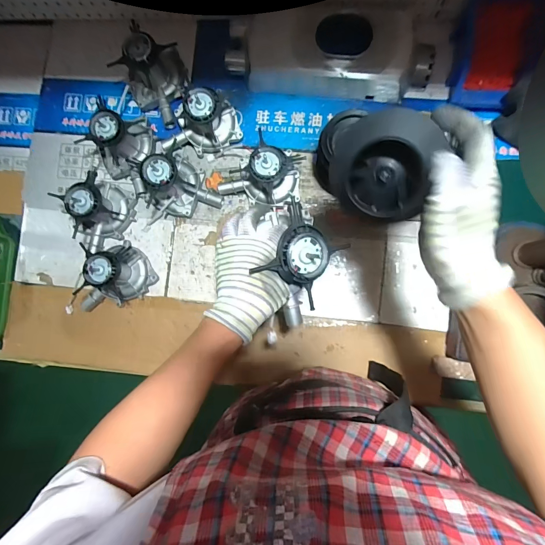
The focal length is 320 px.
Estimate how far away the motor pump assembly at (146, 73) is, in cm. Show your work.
Edges: (113, 61), (181, 98)
Physical size: about 14.7 cm
Size in pixels = sqrt((181 - 113)^2 + (98 - 61)^2) = 77 px
Depth = focal length * physical size / size in pixels = 320 * 14.7 / 77 = 61.1 cm
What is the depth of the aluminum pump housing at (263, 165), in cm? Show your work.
Edges: (261, 128), (220, 193)
Physical size: about 14.1 cm
Size in pixels = sqrt((261 - 220)^2 + (193 - 128)^2) = 77 px
Depth = focal length * physical size / size in pixels = 320 * 14.1 / 77 = 58.6 cm
